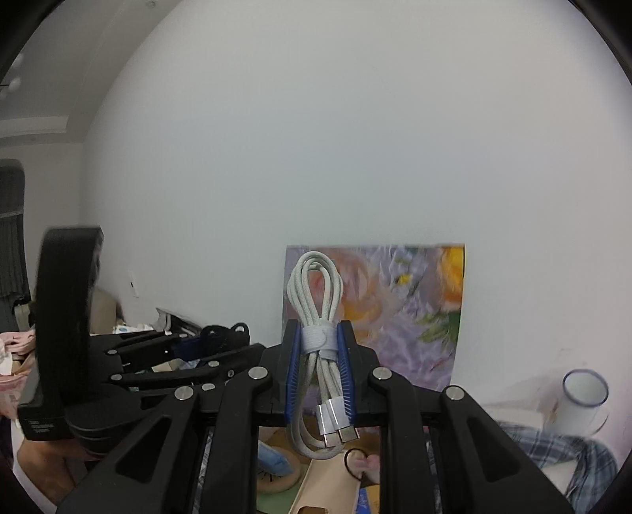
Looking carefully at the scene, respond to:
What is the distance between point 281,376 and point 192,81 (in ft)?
2.88

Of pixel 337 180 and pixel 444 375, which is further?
pixel 337 180

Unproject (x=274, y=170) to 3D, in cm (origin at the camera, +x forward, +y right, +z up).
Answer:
(46.0, -8.0, 19.1)

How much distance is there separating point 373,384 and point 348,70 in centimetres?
49.9

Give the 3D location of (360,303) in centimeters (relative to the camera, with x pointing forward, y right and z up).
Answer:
(37.6, 7.4, -6.1)

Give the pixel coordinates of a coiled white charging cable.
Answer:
[316, 336]

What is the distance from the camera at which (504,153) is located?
0.856 ft

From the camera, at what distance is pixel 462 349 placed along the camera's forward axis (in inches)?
13.33

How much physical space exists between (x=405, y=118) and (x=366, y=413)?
1.359ft

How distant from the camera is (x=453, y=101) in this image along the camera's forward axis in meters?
0.28

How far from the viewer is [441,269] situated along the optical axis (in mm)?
314

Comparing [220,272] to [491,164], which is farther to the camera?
[220,272]

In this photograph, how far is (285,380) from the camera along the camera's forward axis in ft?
0.25

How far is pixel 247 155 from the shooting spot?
488mm

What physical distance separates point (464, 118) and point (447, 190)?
13.2cm

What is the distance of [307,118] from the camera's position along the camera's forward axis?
1.343ft

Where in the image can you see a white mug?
(580, 399)

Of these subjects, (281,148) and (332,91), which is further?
(281,148)

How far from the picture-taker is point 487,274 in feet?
1.01
